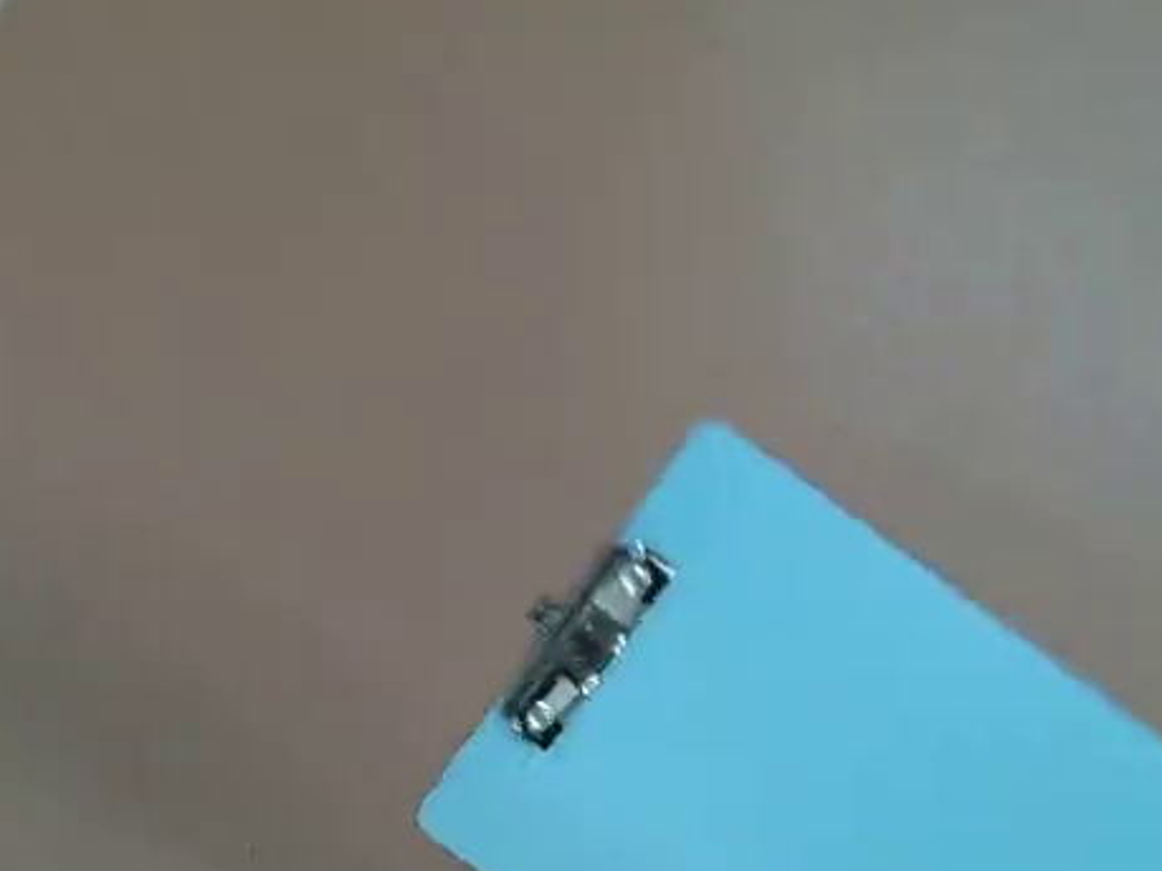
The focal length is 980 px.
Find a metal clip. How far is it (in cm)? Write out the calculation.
Location: (588, 629)
Edges: (512, 726), (637, 541)
Span in the image = √((637 − 512)² + (726 − 541)²) = 223 px
Actual span ≈ 9.4 cm
Distance from the camera = focal length × actual span / span in the image = 980 × 9.4 / 223 = 41.3 cm
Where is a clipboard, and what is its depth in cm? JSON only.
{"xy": [986, 862], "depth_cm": 41.0}
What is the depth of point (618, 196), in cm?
39.8
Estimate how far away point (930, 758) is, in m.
0.41
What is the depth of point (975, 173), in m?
0.39
